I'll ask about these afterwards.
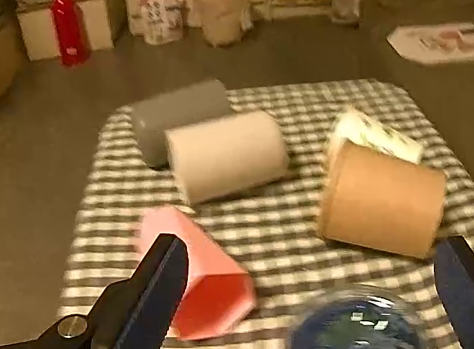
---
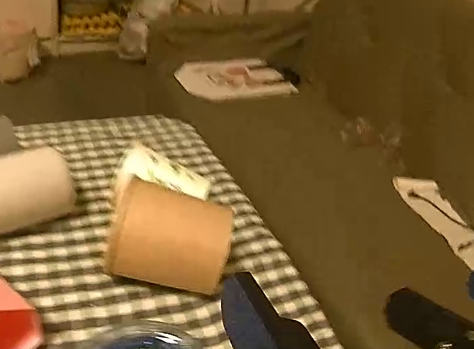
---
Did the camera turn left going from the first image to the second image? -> No
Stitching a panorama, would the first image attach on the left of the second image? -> Yes
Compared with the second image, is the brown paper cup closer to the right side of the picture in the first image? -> Yes
